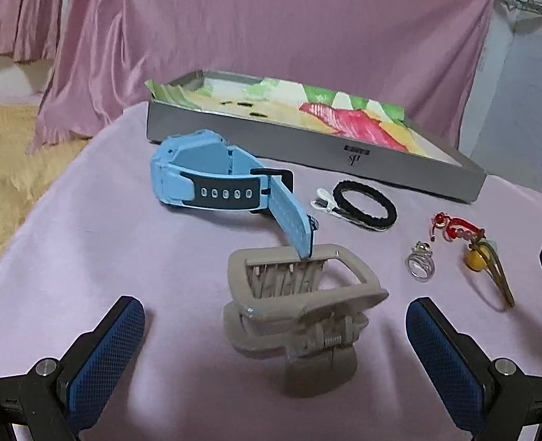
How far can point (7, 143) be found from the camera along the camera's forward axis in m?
0.77

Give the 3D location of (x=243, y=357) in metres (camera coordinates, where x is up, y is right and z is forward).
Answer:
(-0.054, -0.011, 0.117)

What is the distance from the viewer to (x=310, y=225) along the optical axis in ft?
0.43

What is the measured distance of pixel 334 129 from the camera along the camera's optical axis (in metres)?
0.40

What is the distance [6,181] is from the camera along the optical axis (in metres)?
0.59

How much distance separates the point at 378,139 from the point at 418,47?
861 millimetres

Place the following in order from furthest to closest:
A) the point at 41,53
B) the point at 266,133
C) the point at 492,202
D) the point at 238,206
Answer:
the point at 41,53
the point at 492,202
the point at 266,133
the point at 238,206

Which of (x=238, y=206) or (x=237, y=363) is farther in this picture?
(x=238, y=206)

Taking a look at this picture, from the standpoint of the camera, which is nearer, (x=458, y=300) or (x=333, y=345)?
(x=333, y=345)

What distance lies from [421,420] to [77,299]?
0.15 metres

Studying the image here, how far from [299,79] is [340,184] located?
876mm

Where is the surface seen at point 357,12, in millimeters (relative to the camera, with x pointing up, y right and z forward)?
(718, 300, 891)

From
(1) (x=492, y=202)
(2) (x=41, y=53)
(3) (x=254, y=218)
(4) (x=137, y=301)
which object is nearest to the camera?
(4) (x=137, y=301)

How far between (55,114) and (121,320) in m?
0.97

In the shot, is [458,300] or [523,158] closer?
[458,300]

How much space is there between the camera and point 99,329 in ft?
0.28

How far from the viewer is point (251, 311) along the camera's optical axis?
10.3cm

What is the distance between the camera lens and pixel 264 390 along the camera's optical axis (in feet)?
0.35

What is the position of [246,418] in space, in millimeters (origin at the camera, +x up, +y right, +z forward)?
(-69, -9, 95)

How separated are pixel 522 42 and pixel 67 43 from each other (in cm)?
183.8

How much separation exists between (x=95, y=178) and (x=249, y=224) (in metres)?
0.11

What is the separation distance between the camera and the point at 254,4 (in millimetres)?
848

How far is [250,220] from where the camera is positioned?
0.19 metres
